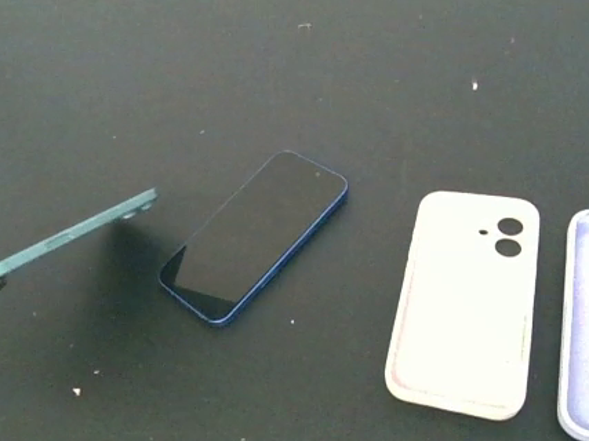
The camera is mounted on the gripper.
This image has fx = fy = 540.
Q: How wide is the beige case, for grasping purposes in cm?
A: 7.6
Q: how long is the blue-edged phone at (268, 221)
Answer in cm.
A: 14.8
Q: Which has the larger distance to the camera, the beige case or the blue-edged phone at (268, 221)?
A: blue-edged phone
